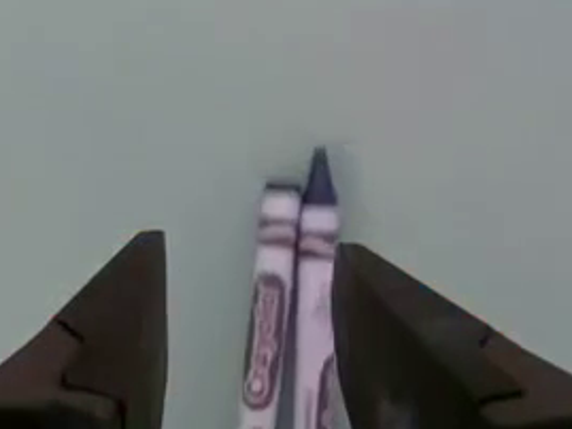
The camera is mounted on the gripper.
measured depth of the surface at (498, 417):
66 millimeters
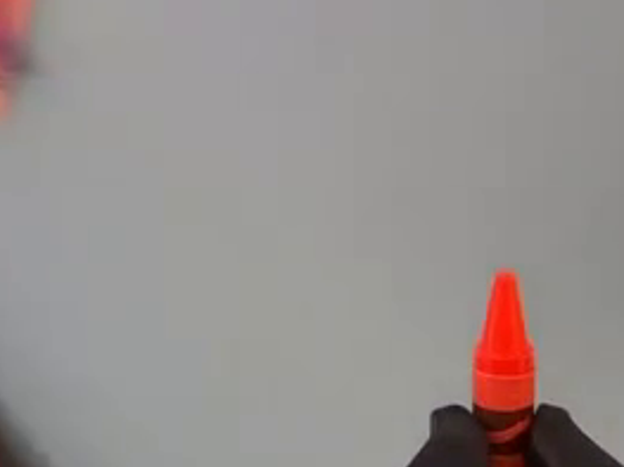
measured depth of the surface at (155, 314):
341 millimeters
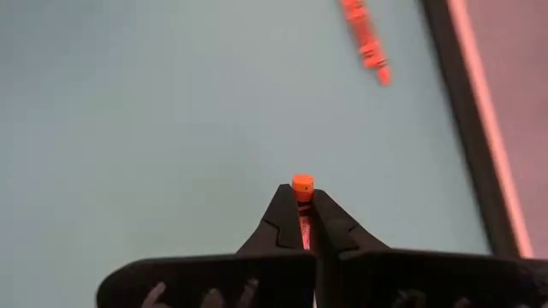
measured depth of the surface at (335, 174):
273 millimeters
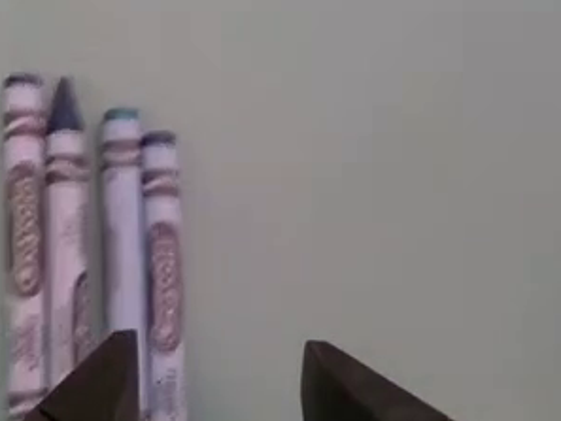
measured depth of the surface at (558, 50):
203 millimeters
